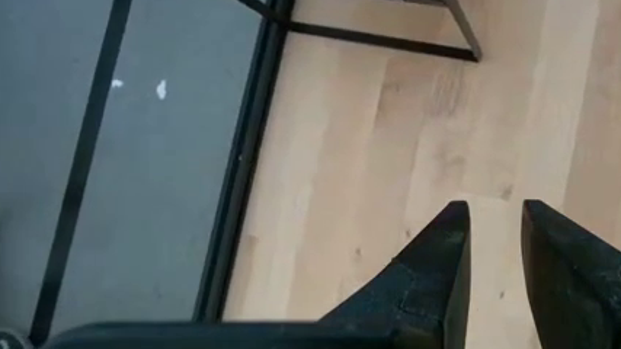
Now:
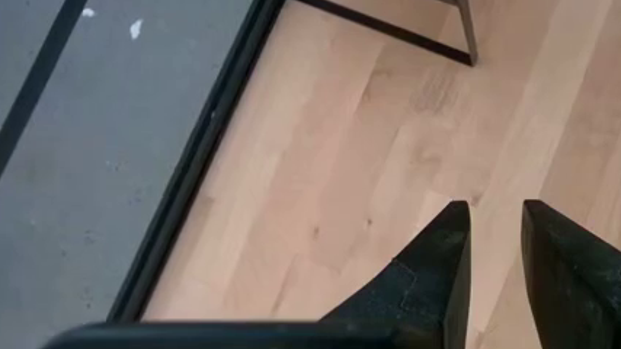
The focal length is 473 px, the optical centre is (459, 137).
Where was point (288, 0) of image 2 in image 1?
[290, 34]
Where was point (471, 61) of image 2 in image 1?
[476, 57]
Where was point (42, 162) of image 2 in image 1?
[103, 230]
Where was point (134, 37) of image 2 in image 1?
[162, 97]
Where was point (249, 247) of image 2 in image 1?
[298, 278]
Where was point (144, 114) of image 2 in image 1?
[184, 168]
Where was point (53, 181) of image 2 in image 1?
[115, 246]
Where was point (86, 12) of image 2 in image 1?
[115, 83]
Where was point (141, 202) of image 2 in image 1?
[198, 252]
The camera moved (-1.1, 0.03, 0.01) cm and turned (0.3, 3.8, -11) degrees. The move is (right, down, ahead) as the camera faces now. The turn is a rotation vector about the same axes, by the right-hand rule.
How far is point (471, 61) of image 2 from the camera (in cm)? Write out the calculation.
Same point in image 1: (476, 57)
Lens distortion: small
Without the rotation = (476, 57) rotated by (-0.3, -3.8, 11) degrees = (459, 61)
Shift in x = 459 − 471 = -12 px
Pixels from centre = 459 − 459 = 0 px
Depth = (focal length × move right − pixels from centre × move ahead) / shift = (473 × (-1.1) − 0 × 0.01) / (-12) = (-520.3 − 0) / (-12) = -520.3 / (-12) = 43.4 cm
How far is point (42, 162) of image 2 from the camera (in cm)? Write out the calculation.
Same point in image 1: (103, 230)
Lens distortion: small
Without the rotation = (103, 230) rotated by (-0.3, -3.8, 11) degrees = (39, 161)
Shift in x = 39 − 42 = -3 px, too small to triangulate
Depth ≈ 136.7 cm
